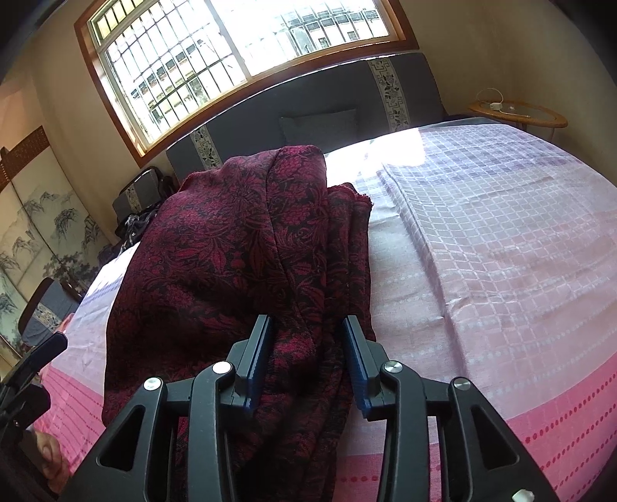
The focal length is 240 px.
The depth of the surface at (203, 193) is 21 centimeters.
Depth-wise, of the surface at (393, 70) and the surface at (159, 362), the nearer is the surface at (159, 362).
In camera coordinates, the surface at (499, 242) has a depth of 14 centimeters.
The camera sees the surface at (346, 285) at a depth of 14 centimeters.
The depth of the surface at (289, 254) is 14 centimeters.
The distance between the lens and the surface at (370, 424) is 10 centimeters.
